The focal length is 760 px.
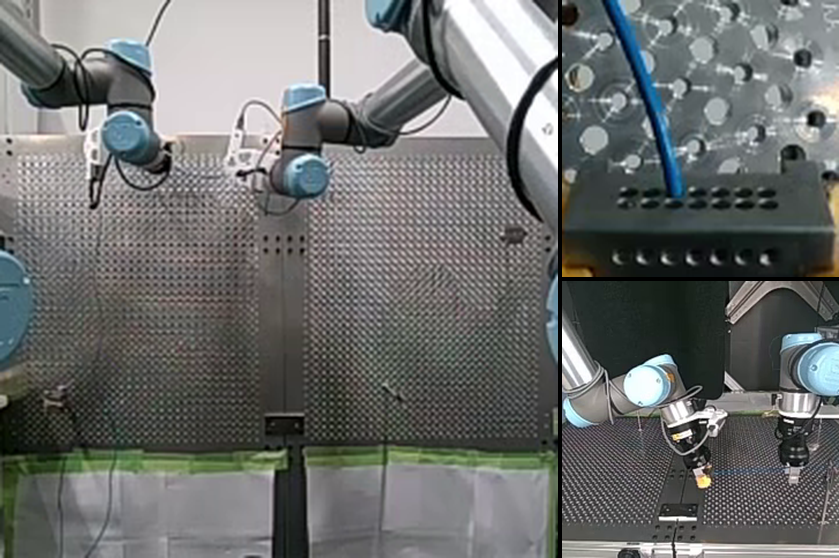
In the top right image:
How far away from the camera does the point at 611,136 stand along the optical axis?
238 millimetres

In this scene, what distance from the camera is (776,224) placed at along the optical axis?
113 mm

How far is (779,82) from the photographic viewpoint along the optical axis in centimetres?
24.3

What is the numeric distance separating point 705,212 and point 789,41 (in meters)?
0.136

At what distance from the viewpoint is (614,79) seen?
0.237m

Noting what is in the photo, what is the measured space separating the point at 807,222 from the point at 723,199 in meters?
0.013

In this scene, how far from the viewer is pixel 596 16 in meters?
0.235

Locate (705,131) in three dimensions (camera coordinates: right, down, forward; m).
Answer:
(0.002, -0.002, 0.241)

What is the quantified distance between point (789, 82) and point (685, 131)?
3.7 cm

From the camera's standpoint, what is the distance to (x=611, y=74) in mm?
237

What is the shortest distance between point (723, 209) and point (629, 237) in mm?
15

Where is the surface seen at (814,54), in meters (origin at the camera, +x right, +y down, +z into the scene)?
(0.037, -0.027, 0.244)

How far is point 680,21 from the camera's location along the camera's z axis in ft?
0.781

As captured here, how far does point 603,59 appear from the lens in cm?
23.6

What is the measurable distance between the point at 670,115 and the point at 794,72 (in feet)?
0.138

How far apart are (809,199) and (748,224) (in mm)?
12

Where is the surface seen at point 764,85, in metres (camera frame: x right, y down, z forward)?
(0.020, -0.017, 0.243)

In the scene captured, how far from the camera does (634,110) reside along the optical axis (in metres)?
0.238
